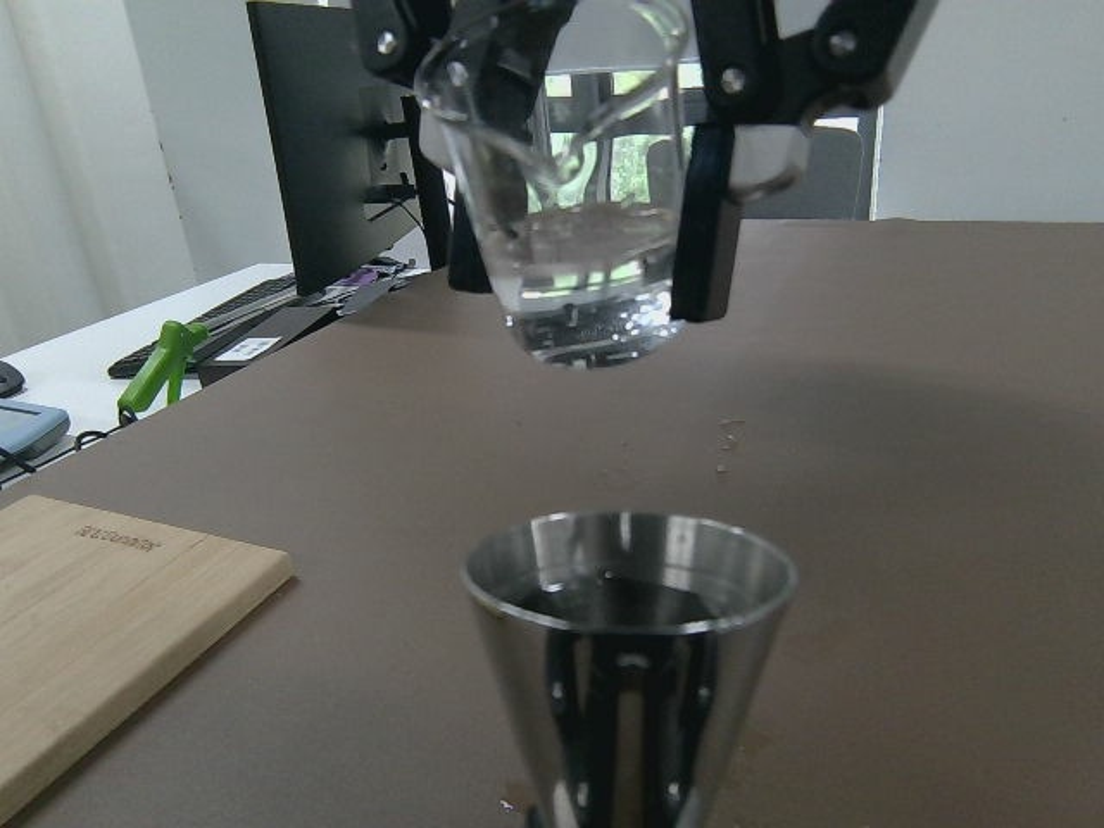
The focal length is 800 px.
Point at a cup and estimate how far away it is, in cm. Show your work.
Location: (549, 95)
Edges: (459, 183), (682, 183)
Size in pixels = 682 - 459 = 223 px
Real size ≈ 4.2 cm
Distance from the camera = focal length · real size / size in pixels = 800 · 4.2 / 223 = 15.1 cm
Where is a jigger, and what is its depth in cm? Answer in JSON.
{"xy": [618, 720], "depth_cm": 20.5}
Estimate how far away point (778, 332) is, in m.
0.800
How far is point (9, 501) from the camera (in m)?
0.601
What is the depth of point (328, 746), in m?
0.361
